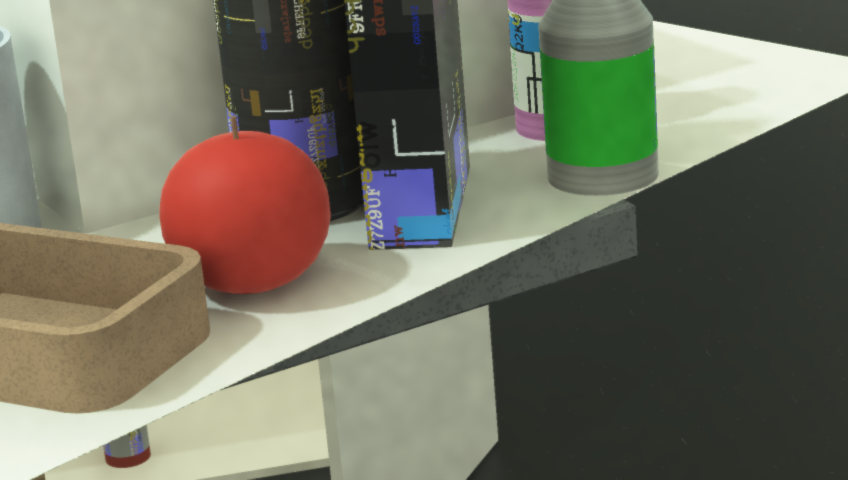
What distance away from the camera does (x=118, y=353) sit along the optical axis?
2.633 ft

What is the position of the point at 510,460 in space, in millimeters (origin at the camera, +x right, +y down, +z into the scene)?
(105, 268, 2440)

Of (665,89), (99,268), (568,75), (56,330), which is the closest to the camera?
(56,330)

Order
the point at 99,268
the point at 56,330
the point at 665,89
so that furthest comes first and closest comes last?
1. the point at 665,89
2. the point at 99,268
3. the point at 56,330

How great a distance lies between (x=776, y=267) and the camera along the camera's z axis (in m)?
2.912

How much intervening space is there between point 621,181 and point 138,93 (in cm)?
23.9

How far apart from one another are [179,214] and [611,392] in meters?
1.763

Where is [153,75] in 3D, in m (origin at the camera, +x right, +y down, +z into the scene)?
(-0.132, -0.080, 0.981)

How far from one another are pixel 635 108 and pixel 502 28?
0.138m

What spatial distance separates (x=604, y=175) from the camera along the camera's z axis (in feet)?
3.198

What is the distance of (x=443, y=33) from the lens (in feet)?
3.042

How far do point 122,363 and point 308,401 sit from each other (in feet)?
5.932

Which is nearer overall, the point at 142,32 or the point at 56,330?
the point at 56,330

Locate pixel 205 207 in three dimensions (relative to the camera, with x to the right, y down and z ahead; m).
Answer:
(-0.094, -0.014, 0.863)

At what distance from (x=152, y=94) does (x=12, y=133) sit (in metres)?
0.072

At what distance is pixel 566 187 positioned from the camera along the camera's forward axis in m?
0.986

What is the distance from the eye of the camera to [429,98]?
2.972 ft

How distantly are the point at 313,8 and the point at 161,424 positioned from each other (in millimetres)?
1706

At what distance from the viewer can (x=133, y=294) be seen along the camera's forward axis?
2.893 feet

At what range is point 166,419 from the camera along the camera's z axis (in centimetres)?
259.1

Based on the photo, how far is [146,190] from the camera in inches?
39.27

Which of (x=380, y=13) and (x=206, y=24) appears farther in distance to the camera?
(x=206, y=24)
